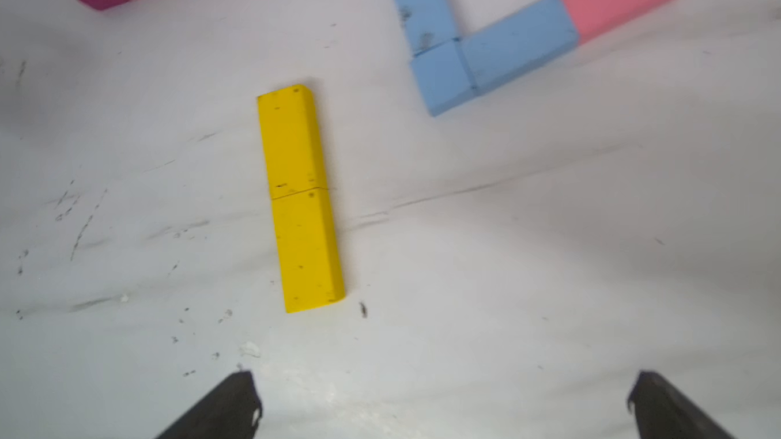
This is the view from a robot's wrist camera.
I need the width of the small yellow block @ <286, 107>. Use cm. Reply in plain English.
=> Just about 3.3 centimeters.
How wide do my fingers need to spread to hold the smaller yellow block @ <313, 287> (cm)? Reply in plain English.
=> My estimate is 3.3 centimeters.
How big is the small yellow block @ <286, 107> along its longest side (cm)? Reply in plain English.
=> I make the small yellow block @ <286, 107> about 5.8 centimeters.
